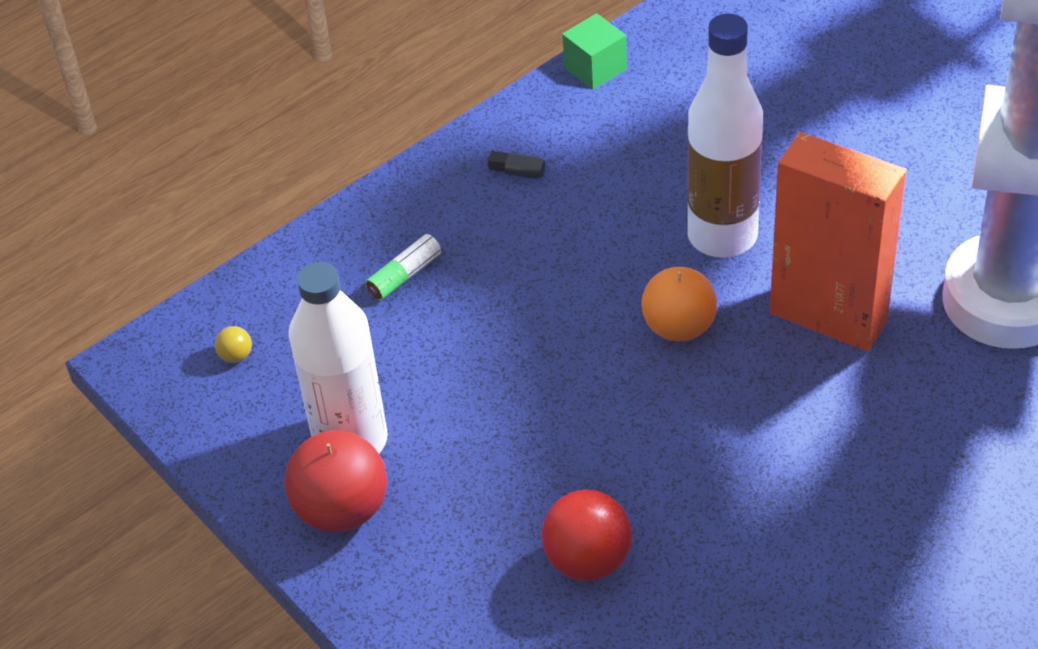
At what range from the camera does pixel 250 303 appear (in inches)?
66.77

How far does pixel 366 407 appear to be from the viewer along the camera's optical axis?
153.5 centimetres

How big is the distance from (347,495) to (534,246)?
332mm

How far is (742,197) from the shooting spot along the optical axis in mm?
1648

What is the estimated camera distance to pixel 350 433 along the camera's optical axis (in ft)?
5.00

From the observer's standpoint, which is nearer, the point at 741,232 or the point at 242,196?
the point at 741,232

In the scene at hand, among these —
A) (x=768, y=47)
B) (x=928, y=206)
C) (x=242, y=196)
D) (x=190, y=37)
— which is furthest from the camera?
(x=190, y=37)

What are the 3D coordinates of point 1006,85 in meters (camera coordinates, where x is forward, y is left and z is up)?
(1.441, -0.350, 0.172)

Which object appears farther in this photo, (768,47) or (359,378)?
(768,47)

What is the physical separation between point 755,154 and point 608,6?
5.235 feet

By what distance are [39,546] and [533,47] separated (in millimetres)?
1108

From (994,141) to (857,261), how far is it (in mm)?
144

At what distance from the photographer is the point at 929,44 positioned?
1.86 metres

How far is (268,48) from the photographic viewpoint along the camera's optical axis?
3.16m

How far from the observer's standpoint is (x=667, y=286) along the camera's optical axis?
5.274 feet

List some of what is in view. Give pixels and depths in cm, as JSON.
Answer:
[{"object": "bottle", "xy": [335, 358], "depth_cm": 147.8}]

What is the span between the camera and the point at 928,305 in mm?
1651

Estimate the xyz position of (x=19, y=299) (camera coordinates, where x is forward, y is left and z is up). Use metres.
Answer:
(2.839, 0.707, 0.035)
